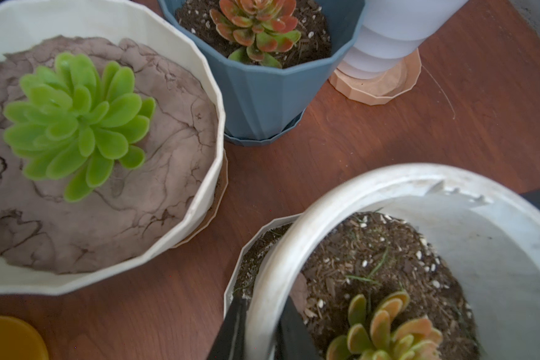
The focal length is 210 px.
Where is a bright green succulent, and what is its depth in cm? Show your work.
Location: (81, 119)
Endpoints: (50, 68), (110, 174)
Size in the image = sqrt((110 - 50)^2 + (174 - 68)^2) = 122 px
Physical size: about 5.7 cm
Depth = focal length * physical size / size in the image = 210 * 5.7 / 122 = 9.8 cm
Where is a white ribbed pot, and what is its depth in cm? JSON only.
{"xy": [405, 17], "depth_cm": 18.7}
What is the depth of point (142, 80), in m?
0.12
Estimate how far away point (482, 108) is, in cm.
29.3
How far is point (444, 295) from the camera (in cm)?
13.2
